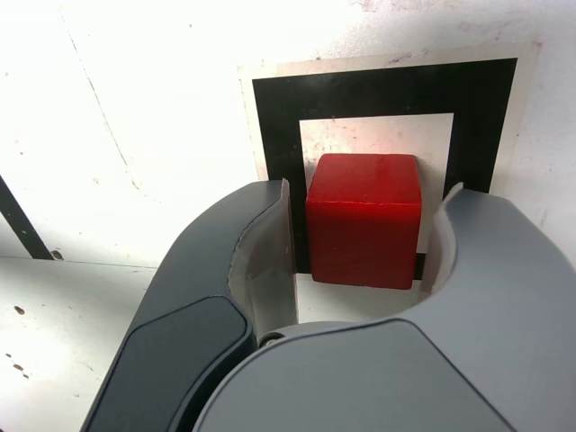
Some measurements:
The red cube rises 46 mm from the table.
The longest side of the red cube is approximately 55 mm.
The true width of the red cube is 38 mm.
